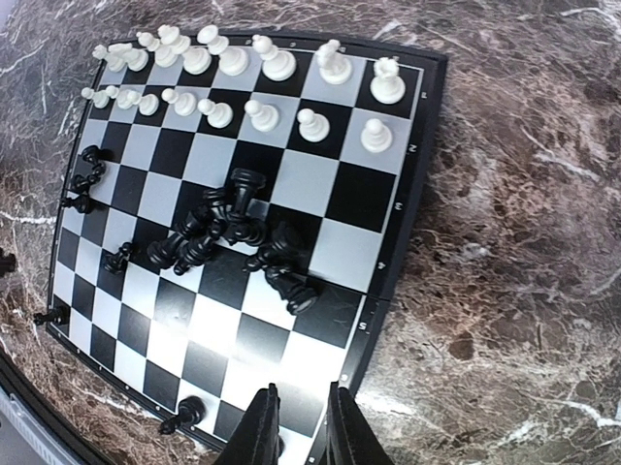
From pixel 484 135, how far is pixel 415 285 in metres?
0.10

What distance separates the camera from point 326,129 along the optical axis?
6.79 inches

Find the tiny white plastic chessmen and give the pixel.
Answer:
(262, 111)

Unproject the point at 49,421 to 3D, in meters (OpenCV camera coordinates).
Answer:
(-0.305, 0.229, 0.277)

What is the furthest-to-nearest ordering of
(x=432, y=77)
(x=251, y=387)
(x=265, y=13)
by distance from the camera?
(x=265, y=13) > (x=251, y=387) > (x=432, y=77)

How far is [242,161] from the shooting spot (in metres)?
0.19

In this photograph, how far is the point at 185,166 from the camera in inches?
7.90

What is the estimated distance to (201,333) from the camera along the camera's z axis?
19.5 cm

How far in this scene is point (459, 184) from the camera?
171mm

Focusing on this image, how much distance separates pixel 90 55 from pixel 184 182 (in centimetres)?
22.2

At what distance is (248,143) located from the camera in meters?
0.19

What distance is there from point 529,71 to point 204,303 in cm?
25.1

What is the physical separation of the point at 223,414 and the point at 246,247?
11.1cm

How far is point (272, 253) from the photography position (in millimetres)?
172

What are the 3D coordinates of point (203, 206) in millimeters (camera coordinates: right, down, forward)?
(-57, -15, 188)

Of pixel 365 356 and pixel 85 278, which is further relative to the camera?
pixel 85 278

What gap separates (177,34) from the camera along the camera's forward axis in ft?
0.54

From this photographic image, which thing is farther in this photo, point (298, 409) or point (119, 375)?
point (119, 375)
